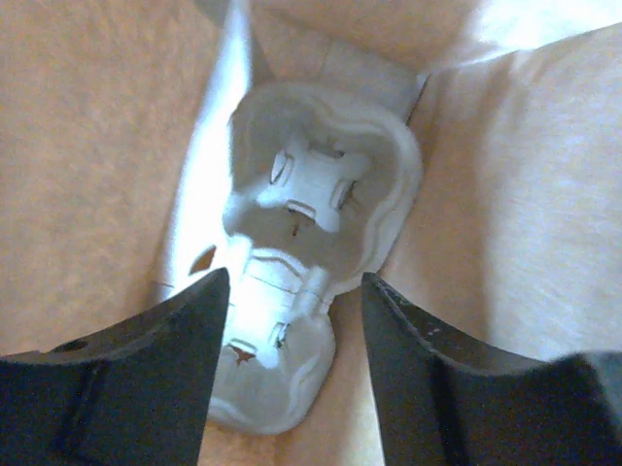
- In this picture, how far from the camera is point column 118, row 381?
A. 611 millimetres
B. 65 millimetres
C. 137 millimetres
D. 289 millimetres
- B
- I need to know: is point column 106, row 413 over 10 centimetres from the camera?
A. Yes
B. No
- B
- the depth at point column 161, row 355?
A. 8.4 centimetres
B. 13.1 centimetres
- A
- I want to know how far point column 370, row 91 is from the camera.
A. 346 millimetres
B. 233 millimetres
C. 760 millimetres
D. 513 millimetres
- B
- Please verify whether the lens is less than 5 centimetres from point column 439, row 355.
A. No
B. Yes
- A
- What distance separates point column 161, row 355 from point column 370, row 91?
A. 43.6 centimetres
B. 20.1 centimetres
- B
